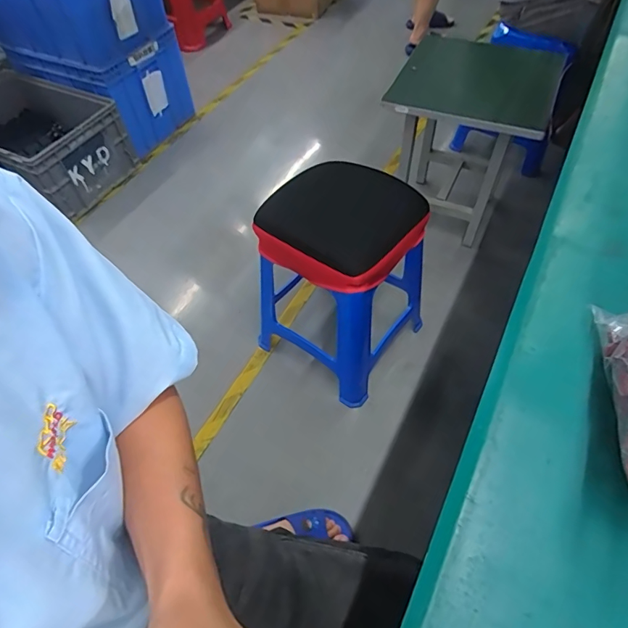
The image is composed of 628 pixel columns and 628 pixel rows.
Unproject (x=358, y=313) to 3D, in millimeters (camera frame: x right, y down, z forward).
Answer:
(91, -1, 903)

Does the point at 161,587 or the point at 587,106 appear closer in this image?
the point at 161,587

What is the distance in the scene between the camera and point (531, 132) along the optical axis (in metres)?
1.018

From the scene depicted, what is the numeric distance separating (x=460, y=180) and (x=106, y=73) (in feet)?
4.138

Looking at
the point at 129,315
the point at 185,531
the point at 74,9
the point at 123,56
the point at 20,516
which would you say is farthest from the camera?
the point at 123,56

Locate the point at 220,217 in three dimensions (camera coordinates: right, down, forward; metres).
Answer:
(-0.400, -0.409, 1.868)

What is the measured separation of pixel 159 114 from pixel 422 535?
5.600ft

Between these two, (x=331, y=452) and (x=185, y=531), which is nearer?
(x=185, y=531)

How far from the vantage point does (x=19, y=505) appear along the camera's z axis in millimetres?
230

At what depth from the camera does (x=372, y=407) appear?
1.148 metres

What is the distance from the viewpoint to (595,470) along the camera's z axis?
0.319 metres

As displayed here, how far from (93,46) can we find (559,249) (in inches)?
63.10

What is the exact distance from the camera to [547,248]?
44.0 cm

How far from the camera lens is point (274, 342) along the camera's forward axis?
1.238 metres

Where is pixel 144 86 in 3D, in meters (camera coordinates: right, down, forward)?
(-0.625, -0.839, 1.616)

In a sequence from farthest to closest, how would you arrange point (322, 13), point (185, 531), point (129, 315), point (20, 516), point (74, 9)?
point (322, 13), point (74, 9), point (129, 315), point (185, 531), point (20, 516)

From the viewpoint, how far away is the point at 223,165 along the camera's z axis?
72.82 inches

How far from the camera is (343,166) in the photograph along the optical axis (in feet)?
3.250

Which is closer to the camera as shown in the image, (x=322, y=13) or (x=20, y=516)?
(x=20, y=516)

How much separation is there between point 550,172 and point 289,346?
1.104 m

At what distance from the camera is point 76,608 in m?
0.270

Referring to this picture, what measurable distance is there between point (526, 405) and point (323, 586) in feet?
1.042

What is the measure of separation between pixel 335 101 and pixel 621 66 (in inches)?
56.13
